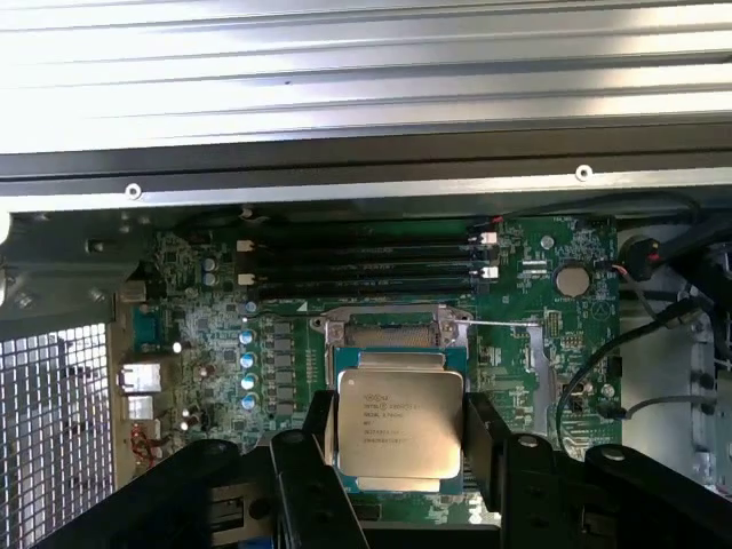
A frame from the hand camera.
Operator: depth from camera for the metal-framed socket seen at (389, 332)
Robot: 0.283 m
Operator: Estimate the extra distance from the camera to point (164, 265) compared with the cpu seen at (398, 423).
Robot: 0.157 m
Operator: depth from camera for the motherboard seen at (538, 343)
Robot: 0.284 m
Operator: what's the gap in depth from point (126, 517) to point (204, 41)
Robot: 0.237 m
